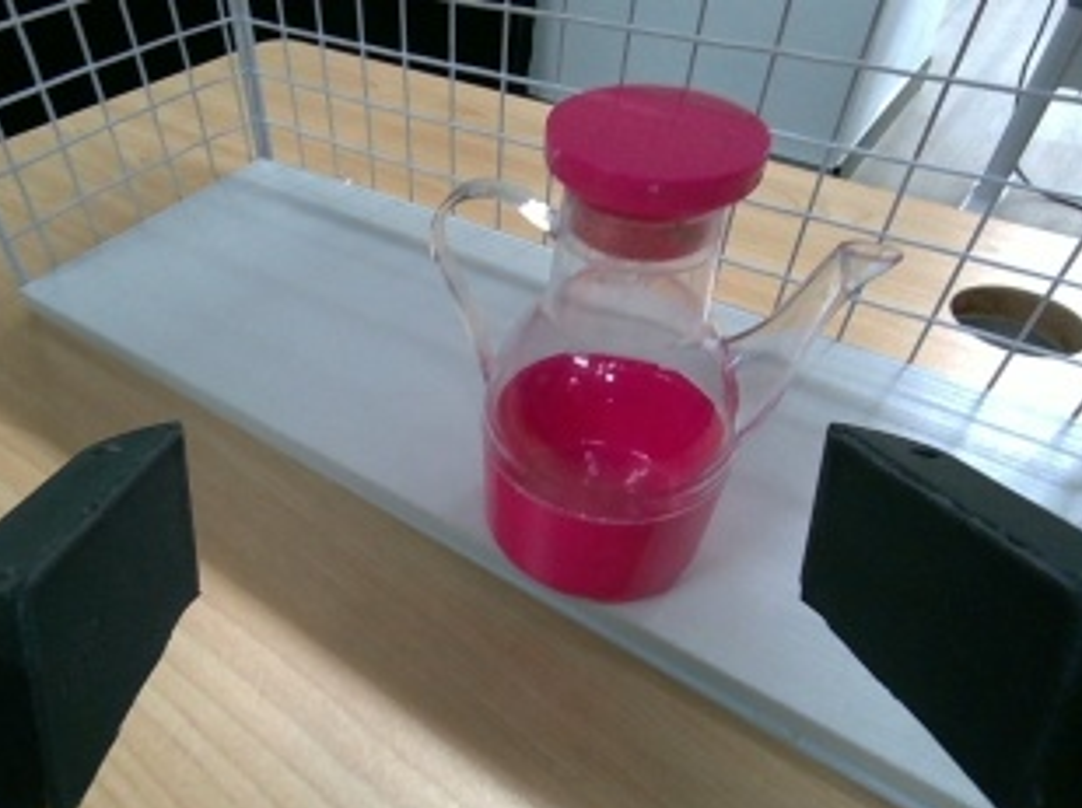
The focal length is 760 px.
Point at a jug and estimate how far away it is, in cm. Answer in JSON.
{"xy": [628, 397], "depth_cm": 16.4}
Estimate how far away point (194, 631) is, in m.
0.224
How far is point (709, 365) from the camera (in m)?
0.167
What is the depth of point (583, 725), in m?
0.199
